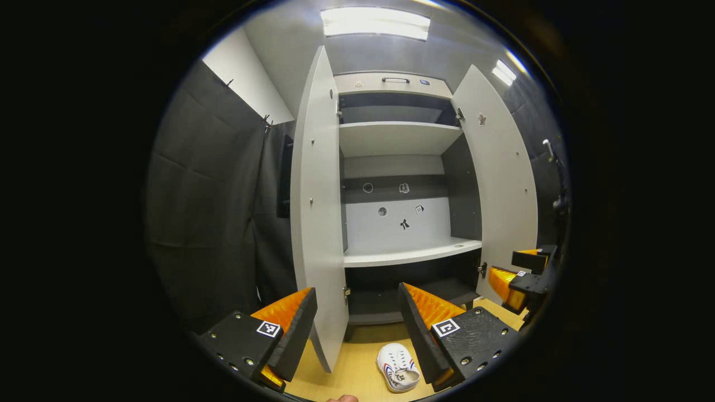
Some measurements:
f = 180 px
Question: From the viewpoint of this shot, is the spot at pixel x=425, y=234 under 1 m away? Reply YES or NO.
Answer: YES

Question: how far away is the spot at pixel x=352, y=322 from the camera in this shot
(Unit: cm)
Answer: 37.1 cm

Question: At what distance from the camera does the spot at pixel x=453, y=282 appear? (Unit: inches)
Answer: 22.2 in

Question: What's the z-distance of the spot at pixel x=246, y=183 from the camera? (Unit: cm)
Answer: 107.9 cm

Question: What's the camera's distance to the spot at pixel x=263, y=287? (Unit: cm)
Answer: 103.0 cm

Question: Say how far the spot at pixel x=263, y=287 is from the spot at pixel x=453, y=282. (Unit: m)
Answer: 1.201 m

